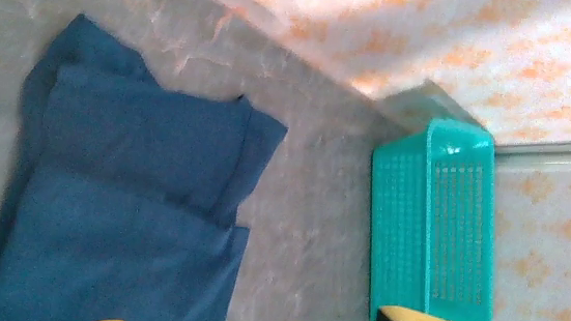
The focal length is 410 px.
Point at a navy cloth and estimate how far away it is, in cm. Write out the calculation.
Location: (135, 172)
Endpoints: (6, 192), (241, 259)
Apparent span = sqrt((241 - 6)^2 + (259 - 192)^2) = 244 px
True span ≈ 22.2 cm
Depth = focal length * true span / apparent span = 410 * 22.2 / 244 = 37.3 cm
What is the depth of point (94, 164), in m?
0.33
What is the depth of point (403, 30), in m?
0.45
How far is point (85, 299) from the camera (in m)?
0.32
